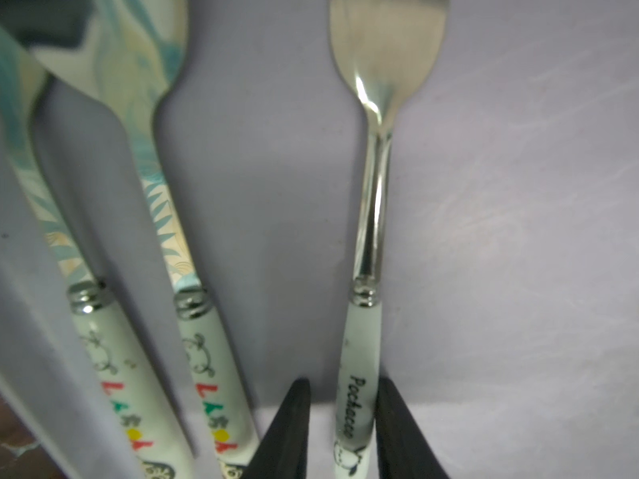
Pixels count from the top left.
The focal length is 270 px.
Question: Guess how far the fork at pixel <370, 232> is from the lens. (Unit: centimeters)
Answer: Depth: 7 cm.

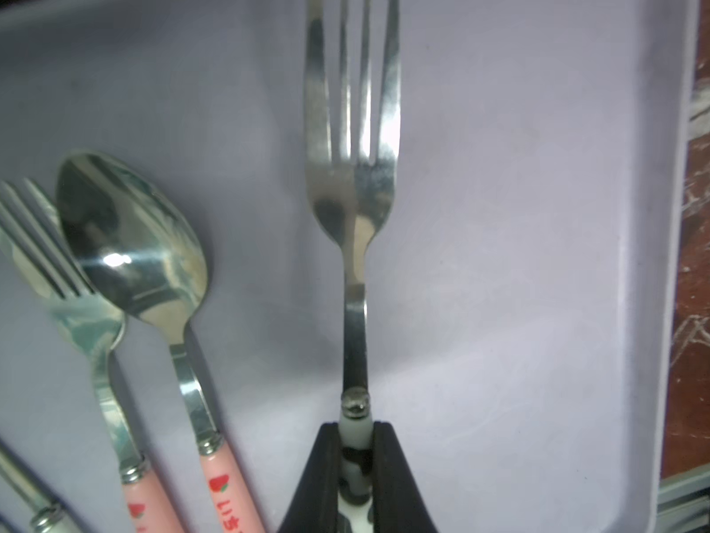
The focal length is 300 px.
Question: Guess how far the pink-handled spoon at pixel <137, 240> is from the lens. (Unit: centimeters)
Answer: Depth: 9 cm.

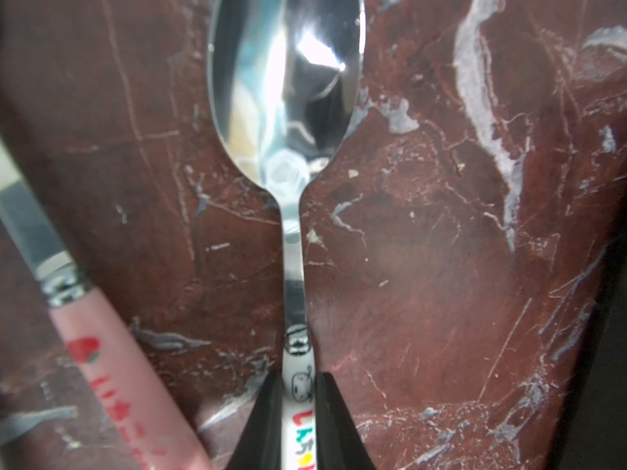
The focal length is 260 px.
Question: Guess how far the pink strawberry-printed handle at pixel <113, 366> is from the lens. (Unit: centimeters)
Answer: Depth: 6 cm.

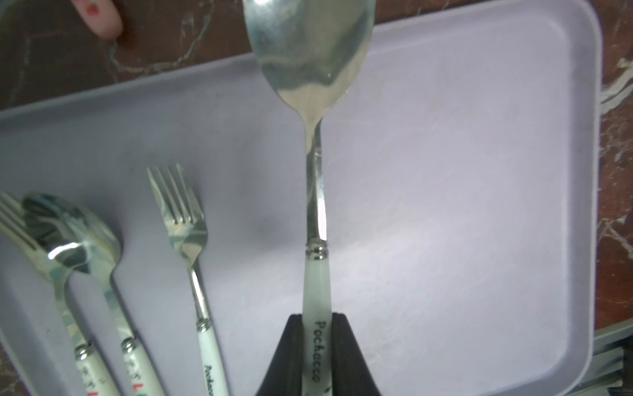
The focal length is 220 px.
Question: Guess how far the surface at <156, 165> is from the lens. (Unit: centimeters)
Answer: Depth: 13 cm.

